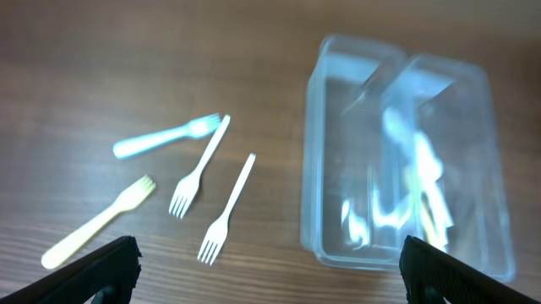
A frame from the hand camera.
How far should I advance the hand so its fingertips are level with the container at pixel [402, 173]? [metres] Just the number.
0.327

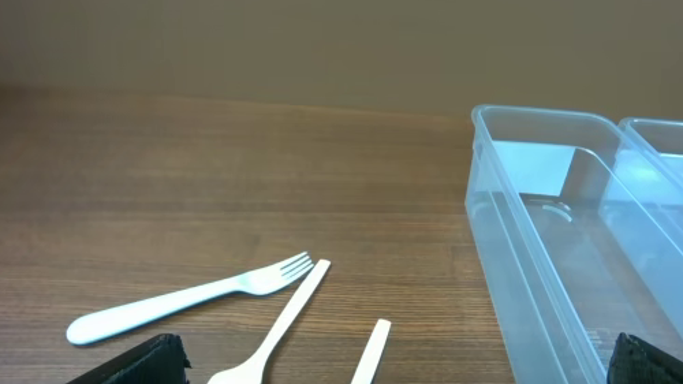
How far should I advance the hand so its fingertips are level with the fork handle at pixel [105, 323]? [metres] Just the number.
0.147

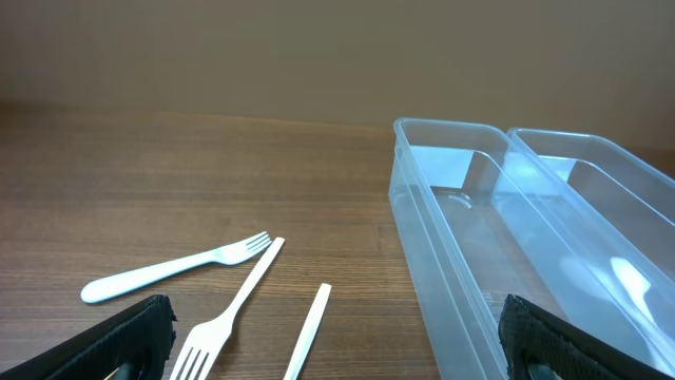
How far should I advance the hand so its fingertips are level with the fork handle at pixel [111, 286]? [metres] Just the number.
0.147

